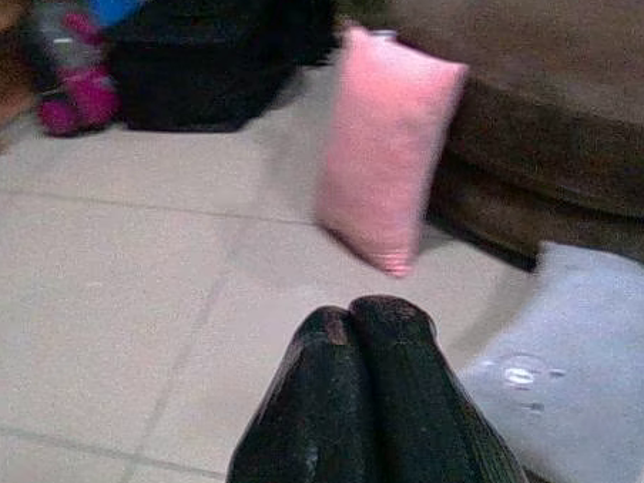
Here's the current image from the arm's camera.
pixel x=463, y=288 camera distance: 104 cm
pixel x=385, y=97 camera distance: 94 cm
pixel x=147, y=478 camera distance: 79 cm
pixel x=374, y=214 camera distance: 102 cm
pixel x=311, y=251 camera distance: 112 cm
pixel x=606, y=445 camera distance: 69 cm
